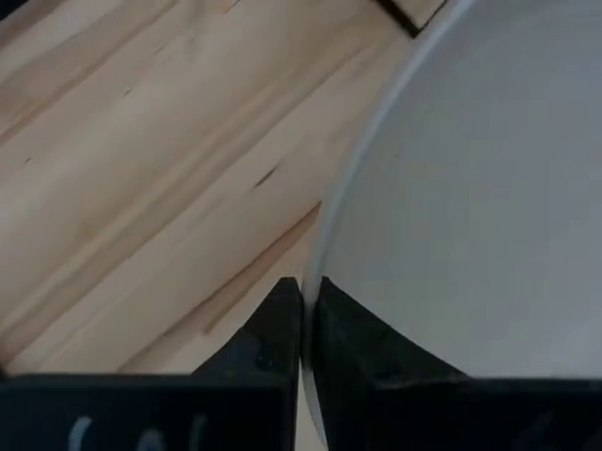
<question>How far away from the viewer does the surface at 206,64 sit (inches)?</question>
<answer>11 inches</answer>
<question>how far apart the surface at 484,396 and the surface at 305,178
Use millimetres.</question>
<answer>258 millimetres</answer>
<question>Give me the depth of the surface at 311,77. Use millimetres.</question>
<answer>299 millimetres</answer>
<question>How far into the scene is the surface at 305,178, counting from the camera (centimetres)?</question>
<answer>29 centimetres</answer>
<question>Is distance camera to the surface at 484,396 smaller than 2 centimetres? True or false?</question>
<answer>false</answer>
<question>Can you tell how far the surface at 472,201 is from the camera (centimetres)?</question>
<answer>13 centimetres</answer>
